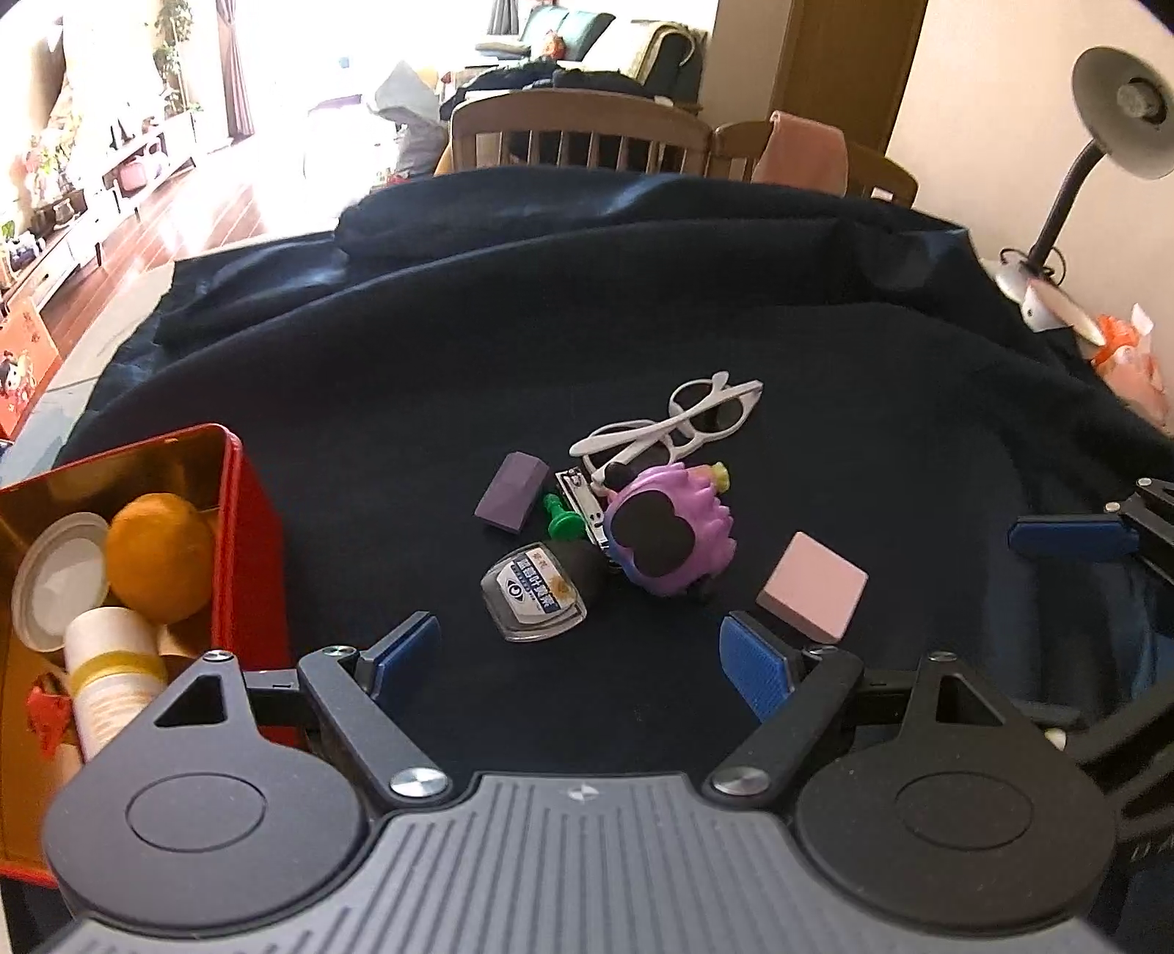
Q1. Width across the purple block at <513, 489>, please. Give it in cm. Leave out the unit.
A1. 2.2

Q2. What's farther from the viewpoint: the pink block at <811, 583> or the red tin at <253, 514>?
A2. pink block

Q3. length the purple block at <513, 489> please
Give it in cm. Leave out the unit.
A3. 3.8

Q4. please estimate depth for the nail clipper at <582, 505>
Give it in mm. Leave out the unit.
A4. 250

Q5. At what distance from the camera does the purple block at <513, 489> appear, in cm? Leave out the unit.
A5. 24.7

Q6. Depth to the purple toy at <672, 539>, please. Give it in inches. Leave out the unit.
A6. 7.9

